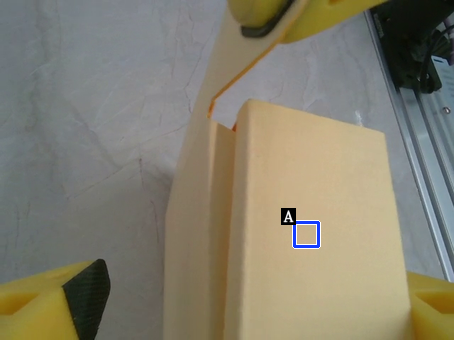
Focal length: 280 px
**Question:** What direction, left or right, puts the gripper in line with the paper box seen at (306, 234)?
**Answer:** My answer: right.

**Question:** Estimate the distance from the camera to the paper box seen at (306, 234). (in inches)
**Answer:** I'd say 2.3 inches.

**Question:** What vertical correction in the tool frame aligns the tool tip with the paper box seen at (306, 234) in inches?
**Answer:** 1.4 inches up in the tool frame.

